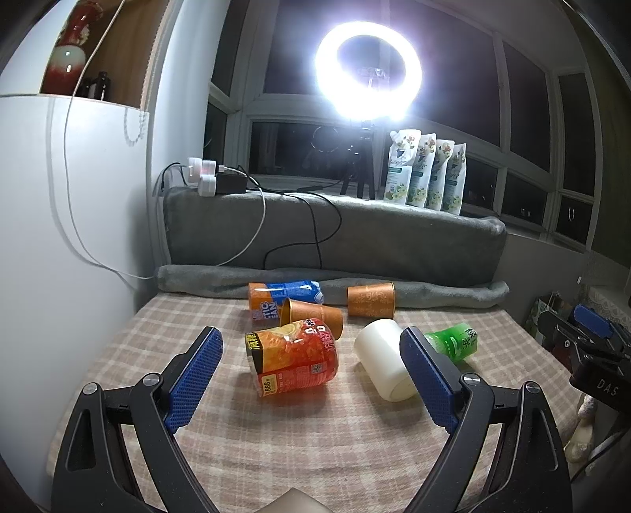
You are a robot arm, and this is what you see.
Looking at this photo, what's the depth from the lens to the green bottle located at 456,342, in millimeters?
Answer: 293 mm.
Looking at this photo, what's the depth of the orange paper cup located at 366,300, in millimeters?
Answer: 419 mm.
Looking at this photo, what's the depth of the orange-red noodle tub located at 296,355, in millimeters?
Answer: 247 mm.
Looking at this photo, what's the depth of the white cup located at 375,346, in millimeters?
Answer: 285 mm.
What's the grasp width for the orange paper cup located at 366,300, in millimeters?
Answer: 58 mm.
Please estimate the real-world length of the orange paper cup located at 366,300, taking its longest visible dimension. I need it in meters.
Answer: 0.084 m.
